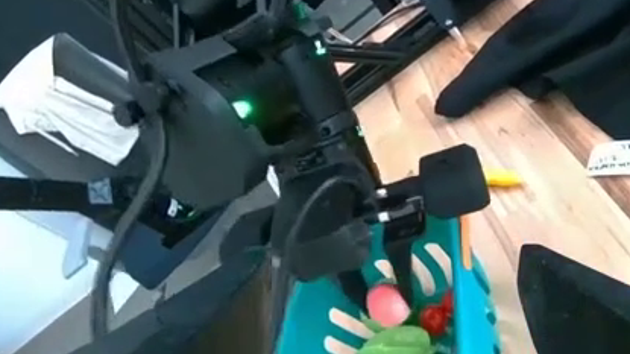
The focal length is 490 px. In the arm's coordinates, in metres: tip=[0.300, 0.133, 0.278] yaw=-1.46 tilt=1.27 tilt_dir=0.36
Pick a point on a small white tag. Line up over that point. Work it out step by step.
Small white tag: pixel (620, 157)
Spot straight below the gripper: below the image
Gap right in the image ≈ 0.059 m
Gap up in the image ≈ 0.256 m
Image right, in the arm's axes = (cos(yaw), sin(yaw)) = (cos(-1.46), sin(-1.46)) = (0.111, -0.994)
Image up, in the arm's axes = (-sin(yaw), cos(yaw)) = (0.994, 0.111)
Move = gap right × image right + gap up × image up = 0.059 × (0.111, -0.994) + 0.256 × (0.994, 0.111) = (0.261, -0.030) m
New position = tip + move = (0.300, 0.133) + (0.261, -0.030) = (0.561, 0.103) m
Distance to move = √(0.261² + (-0.030)²) = 0.263 m
Already lined up (within 0.02 m)? 0.263 ≥ 0.02, so no
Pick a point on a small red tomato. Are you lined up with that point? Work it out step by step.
Small red tomato: pixel (433, 319)
Spot straight below the gripper: below the image
Gap right in the image ≈ -0.132 m
Gap up in the image ≈ 0.165 m
Image right, in the arm's axes = (cos(yaw), sin(yaw)) = (cos(-1.46), sin(-1.46)) = (0.111, -0.994)
Image up, in the arm's axes = (-sin(yaw), cos(yaw)) = (0.994, 0.111)
Move = gap right × image right + gap up × image up = -0.132 × (0.111, -0.994) + 0.165 × (0.994, 0.111) = (0.149, 0.150) m
New position = tip + move = (0.300, 0.133) + (0.149, 0.150) = (0.449, 0.283) m
Distance to move = √(0.149² + 0.150²) = 0.211 m
Lined up (within 0.02 m)? 0.211 ≥ 0.02, so no
